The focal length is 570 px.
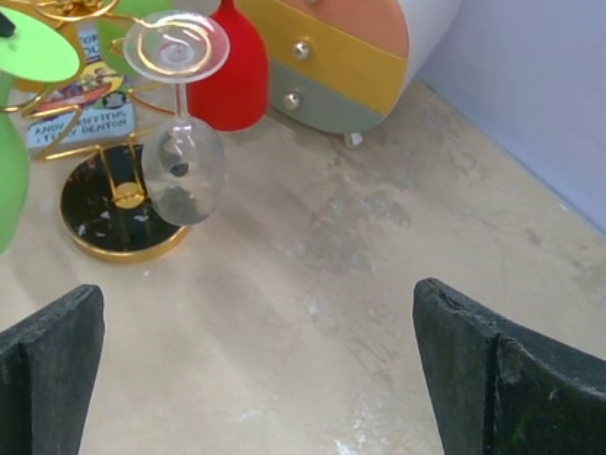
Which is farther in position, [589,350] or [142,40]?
[589,350]

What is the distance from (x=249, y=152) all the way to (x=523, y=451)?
2.142 ft

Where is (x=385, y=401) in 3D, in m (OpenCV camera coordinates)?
(0.081, 0.174, 0.578)

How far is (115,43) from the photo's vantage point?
0.541 m

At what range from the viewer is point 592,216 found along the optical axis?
28.90 inches

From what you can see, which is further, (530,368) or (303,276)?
(303,276)

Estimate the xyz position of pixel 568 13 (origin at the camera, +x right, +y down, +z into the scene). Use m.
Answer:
(0.289, -0.233, 0.642)

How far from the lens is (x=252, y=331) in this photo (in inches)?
23.56

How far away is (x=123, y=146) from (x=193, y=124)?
0.883 feet

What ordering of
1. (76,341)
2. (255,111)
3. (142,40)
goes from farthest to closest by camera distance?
(255,111)
(142,40)
(76,341)

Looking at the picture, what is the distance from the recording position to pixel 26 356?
0.098 m

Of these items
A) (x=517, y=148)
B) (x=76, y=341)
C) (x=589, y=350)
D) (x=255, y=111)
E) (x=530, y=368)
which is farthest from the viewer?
(x=517, y=148)

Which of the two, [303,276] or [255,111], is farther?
[303,276]

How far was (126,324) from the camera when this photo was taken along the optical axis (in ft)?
1.917

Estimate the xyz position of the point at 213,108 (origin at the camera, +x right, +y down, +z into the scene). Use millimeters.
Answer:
(-85, -111, 533)

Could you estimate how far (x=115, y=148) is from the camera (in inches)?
26.64

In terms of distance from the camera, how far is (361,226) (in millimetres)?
685

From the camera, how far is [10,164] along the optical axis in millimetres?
385

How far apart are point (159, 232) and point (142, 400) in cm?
18.1

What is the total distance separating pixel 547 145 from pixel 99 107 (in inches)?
22.40

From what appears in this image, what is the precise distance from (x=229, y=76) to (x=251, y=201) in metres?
0.204

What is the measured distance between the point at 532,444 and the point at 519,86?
28.22 inches

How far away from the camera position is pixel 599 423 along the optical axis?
0.072 meters
